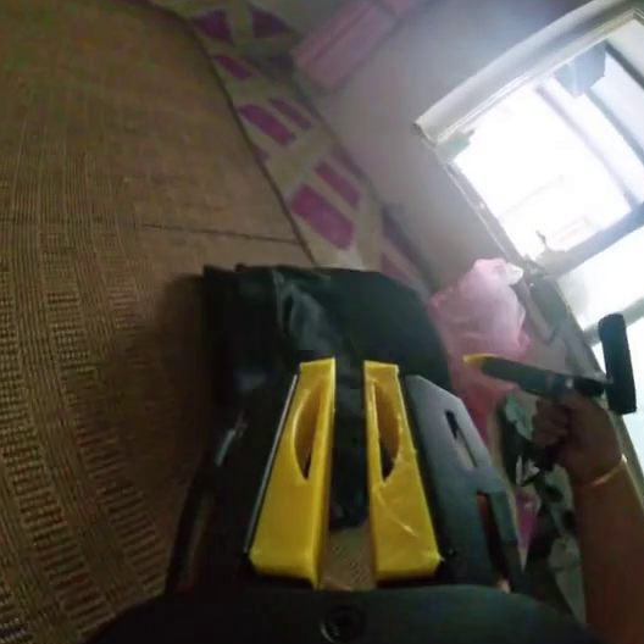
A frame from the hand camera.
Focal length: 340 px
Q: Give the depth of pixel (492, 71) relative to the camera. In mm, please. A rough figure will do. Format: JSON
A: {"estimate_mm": 1252}
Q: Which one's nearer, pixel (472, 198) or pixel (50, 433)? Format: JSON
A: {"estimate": "pixel (50, 433)"}
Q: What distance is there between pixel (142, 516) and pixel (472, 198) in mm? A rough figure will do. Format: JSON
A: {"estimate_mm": 1585}
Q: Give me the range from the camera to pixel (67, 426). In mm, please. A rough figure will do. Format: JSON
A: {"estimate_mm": 269}
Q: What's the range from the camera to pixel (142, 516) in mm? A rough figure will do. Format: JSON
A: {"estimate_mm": 267}
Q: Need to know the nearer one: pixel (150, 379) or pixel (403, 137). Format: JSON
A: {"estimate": "pixel (150, 379)"}
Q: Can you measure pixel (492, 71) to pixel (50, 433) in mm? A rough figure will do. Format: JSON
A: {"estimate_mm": 1910}
